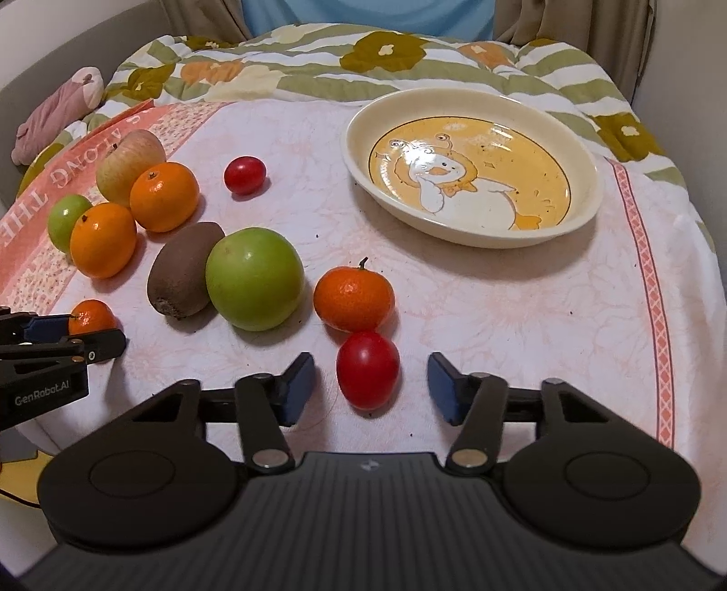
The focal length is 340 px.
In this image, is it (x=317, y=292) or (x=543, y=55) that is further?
(x=543, y=55)

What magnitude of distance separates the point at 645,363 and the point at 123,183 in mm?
412

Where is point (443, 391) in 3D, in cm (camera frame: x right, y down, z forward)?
(2.7, 3.9, 11.4)

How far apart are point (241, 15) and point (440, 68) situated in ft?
3.835

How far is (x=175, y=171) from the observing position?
0.221 metres

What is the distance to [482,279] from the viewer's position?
0.197 m

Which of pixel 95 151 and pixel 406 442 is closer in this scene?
pixel 406 442

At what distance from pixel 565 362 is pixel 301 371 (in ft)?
0.464

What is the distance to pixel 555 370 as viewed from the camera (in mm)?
161

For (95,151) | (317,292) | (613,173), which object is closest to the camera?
(317,292)

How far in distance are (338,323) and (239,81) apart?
0.987 meters

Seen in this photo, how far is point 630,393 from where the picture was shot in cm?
14.6

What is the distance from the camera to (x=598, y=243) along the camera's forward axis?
20.8 cm

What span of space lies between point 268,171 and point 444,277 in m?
0.177

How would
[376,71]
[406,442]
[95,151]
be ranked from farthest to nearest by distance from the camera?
[376,71] → [95,151] → [406,442]

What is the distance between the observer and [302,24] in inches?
40.81

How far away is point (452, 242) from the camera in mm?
197

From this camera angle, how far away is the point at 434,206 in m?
0.227

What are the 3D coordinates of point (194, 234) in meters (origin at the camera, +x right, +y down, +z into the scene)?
(-0.107, -0.029, 0.187)

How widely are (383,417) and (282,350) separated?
65 mm

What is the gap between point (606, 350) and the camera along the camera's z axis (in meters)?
0.163

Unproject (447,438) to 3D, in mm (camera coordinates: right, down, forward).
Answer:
(38, 75, 146)

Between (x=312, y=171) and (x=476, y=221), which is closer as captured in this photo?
(x=476, y=221)
